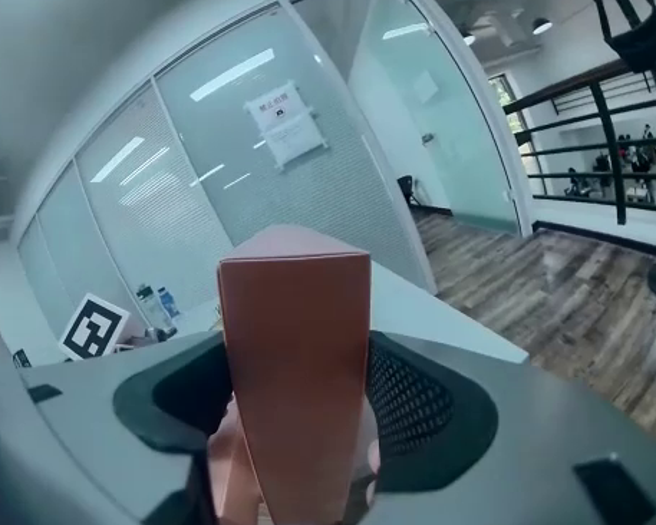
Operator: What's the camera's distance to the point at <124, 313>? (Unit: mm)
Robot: roughly 142 millimetres
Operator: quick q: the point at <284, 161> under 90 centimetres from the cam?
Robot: nope
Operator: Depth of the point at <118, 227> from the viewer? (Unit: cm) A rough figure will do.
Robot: roughly 125 centimetres
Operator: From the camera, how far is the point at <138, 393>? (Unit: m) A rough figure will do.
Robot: roughly 0.04 metres
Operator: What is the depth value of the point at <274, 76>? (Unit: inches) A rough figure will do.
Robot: roughly 40 inches
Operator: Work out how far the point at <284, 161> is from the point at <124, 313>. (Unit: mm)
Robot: roughly 1253 millimetres
